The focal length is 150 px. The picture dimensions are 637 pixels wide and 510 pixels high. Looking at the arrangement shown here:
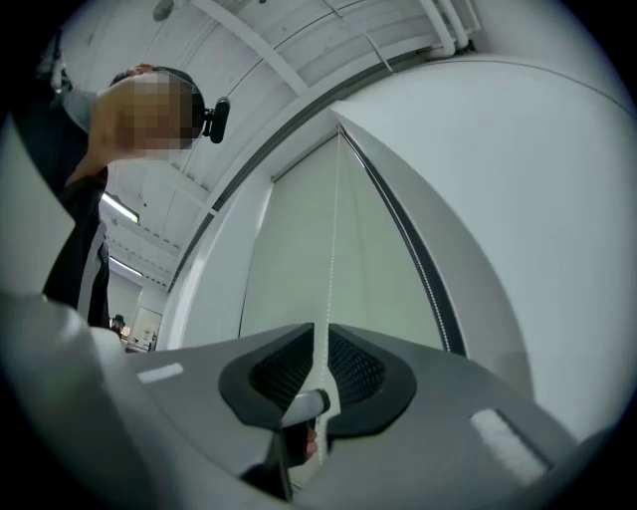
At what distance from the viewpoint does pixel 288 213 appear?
76.9 centimetres

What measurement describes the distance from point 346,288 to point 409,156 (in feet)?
1.037

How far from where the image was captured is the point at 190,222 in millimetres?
1773

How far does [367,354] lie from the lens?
0.067 meters

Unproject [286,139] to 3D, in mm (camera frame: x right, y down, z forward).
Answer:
(-296, -876, 991)

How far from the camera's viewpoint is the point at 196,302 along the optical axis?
0.476 meters

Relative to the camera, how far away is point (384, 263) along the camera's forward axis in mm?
354

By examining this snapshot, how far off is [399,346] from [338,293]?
32.7cm

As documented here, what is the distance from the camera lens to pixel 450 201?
103 mm

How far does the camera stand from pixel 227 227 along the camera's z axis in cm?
72.3

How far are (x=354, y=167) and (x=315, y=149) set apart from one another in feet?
1.970

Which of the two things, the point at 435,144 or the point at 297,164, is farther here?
the point at 297,164

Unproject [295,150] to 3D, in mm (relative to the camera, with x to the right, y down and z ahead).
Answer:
(-230, -805, 1047)

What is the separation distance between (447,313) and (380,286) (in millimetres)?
152

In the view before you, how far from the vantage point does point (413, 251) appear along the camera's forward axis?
12.60 inches

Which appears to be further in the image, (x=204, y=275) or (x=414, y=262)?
(x=204, y=275)
